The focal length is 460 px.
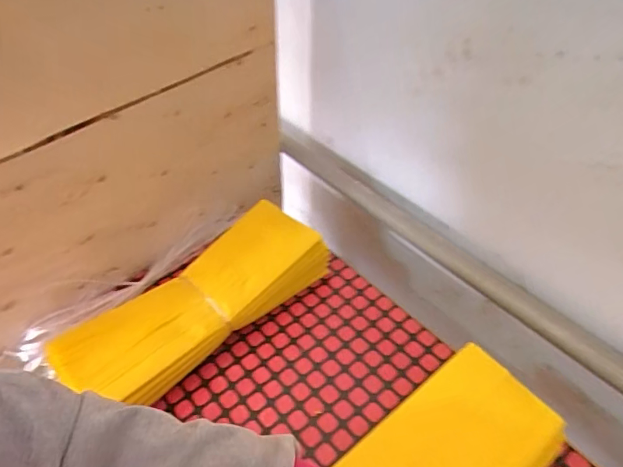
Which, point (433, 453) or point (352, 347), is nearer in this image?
point (433, 453)

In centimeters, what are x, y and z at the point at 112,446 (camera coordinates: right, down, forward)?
(-12.5, 13.5, 29.0)

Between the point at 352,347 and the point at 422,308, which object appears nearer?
the point at 352,347

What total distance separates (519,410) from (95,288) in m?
0.583

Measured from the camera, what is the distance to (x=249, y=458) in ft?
0.997

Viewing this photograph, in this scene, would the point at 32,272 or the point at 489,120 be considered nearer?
the point at 32,272

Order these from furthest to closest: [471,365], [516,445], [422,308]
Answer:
[422,308]
[471,365]
[516,445]

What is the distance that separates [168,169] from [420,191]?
57.9cm

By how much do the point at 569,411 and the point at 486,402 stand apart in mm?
261

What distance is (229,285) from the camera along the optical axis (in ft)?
2.055

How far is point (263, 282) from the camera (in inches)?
24.85

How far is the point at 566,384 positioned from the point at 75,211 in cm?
71.3

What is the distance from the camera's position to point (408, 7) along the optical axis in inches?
20.85

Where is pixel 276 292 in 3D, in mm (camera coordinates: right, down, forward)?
(-49, 83, 650)

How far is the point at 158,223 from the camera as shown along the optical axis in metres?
0.752

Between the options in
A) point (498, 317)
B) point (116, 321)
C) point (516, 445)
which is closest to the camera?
point (516, 445)

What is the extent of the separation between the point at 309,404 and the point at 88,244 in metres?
0.380

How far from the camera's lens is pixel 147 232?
0.744 meters

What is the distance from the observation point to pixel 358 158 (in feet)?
3.204

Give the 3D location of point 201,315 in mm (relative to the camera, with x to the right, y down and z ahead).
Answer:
(-139, 104, 581)

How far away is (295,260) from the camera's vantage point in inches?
25.80

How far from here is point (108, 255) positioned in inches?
27.23

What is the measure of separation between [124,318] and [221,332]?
0.127 meters
